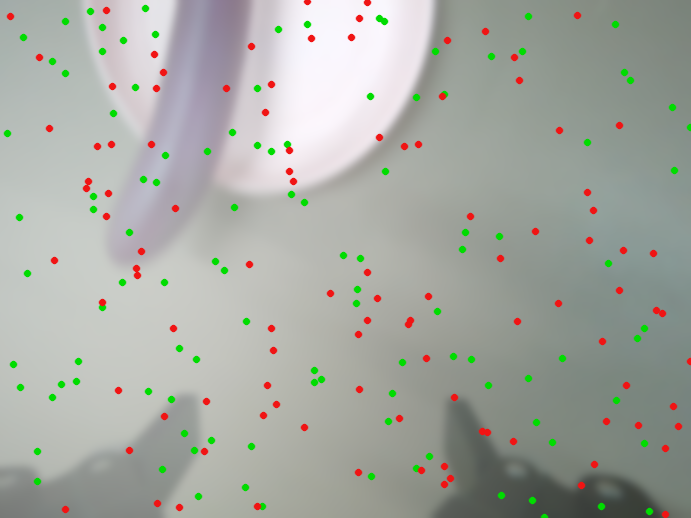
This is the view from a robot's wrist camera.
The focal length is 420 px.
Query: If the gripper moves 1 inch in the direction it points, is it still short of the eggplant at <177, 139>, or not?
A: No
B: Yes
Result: B
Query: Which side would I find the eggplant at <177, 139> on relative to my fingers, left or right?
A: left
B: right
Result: A
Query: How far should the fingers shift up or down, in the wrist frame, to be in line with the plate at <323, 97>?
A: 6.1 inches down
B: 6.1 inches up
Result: B
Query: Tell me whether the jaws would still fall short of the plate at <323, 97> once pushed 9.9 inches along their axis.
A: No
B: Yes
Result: A
